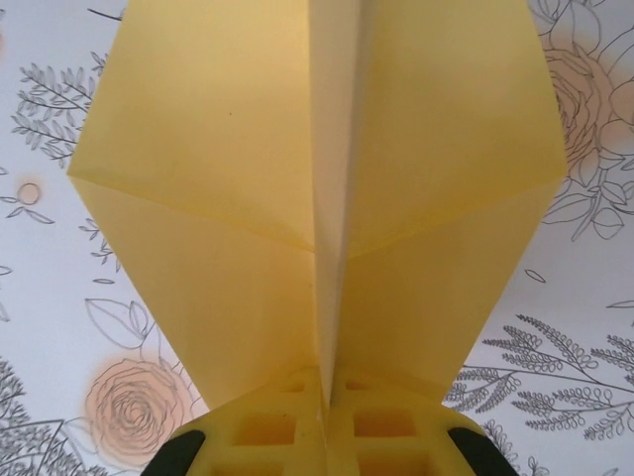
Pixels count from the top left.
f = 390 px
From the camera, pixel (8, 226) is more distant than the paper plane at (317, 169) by five centimetres.
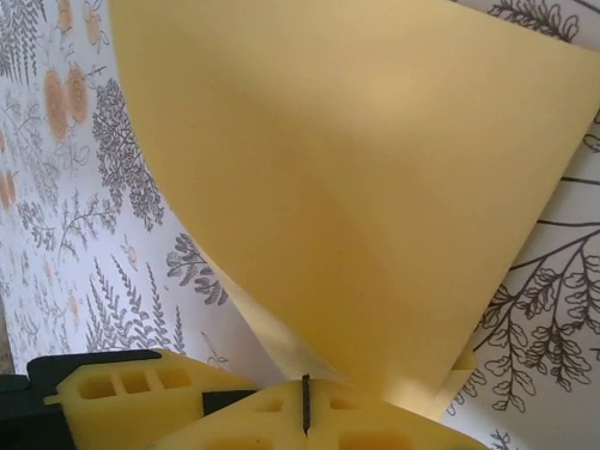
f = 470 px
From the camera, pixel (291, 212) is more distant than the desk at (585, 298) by four centimetres.
